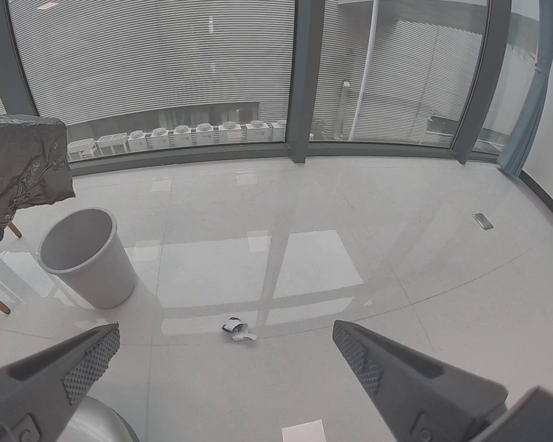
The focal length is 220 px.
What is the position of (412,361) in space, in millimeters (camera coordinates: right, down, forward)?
(45, 43, 60)

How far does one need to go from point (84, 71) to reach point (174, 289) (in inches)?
23.25

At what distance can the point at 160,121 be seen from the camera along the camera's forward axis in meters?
0.541

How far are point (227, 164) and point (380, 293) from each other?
461 millimetres

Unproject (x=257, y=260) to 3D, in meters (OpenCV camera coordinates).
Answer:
(-0.031, 0.067, 0.375)

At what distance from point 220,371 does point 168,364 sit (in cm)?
6.8

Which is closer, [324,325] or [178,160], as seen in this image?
[324,325]

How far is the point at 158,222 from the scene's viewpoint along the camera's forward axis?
15.95 inches

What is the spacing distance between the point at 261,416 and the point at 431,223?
52.4cm

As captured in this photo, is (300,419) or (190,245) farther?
(190,245)

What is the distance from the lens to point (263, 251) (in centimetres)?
39.0

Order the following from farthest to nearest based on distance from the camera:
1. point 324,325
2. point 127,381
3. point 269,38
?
1. point 269,38
2. point 324,325
3. point 127,381

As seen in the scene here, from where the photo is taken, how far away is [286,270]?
14.47 inches

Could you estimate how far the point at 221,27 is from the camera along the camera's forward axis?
1.364ft

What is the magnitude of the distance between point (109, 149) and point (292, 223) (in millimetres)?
552

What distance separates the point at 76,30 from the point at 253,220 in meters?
0.638

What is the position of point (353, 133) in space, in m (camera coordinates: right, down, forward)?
(0.252, -0.271, 0.689)

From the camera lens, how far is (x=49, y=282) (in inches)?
10.38

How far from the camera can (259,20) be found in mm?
426

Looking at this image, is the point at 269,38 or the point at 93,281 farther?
the point at 269,38

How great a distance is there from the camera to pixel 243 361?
0.847ft

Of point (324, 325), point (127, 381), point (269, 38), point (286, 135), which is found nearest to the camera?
point (127, 381)

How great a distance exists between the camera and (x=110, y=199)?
1.433 ft
